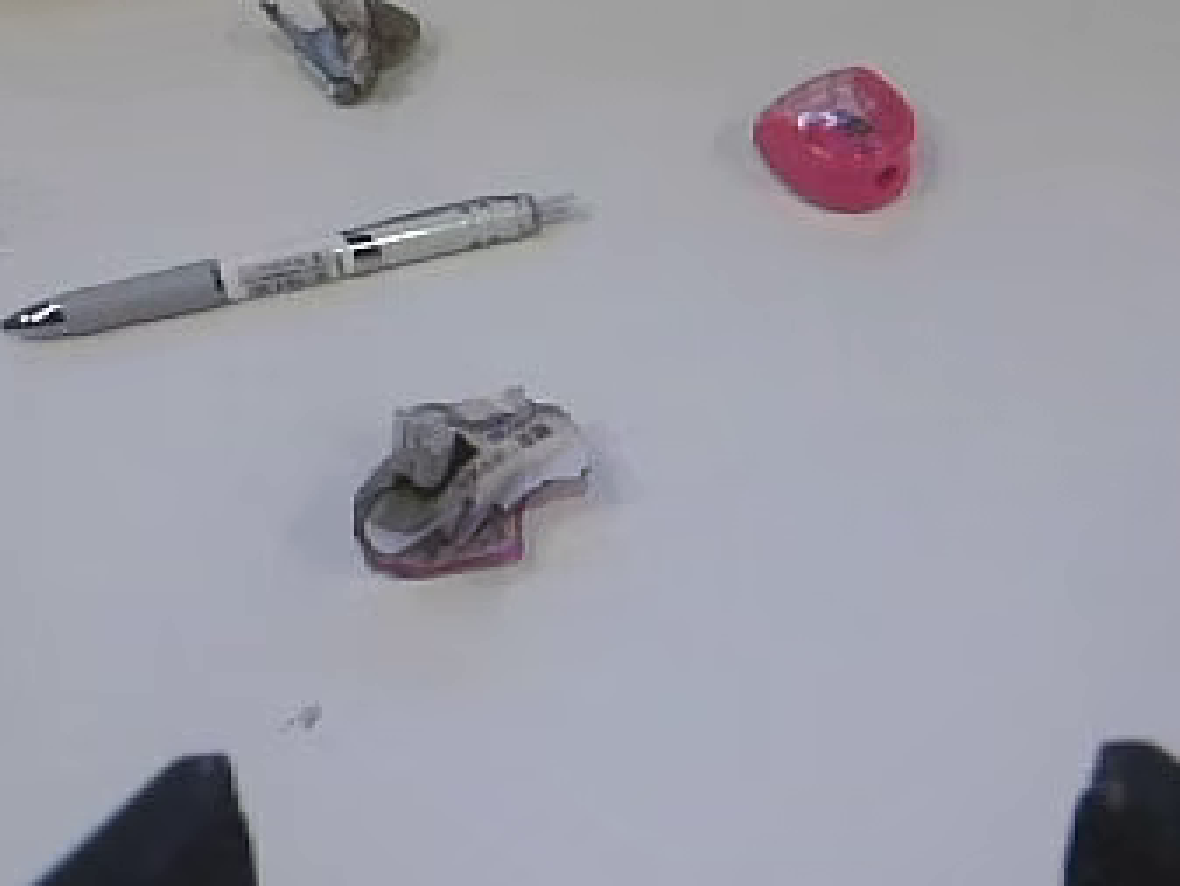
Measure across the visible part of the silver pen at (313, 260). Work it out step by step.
Actual span ≈ 14.9 cm
Edge pixels: (6, 331), (573, 202)
Apparent span = √((573 - 6)² + (331 - 202)²) = 581 px
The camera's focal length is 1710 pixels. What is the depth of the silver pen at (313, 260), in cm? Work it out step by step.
Distance from the camera = focal length × actual span / apparent span = 1710 × 14.9 / 581 = 43.9 cm
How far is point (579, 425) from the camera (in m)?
0.421
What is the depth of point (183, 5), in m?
0.526
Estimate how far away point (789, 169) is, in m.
0.462
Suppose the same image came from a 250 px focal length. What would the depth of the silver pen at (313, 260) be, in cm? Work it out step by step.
Distance from the camera = focal length × actual span / apparent span = 250 × 14.9 / 581 = 6.4 cm
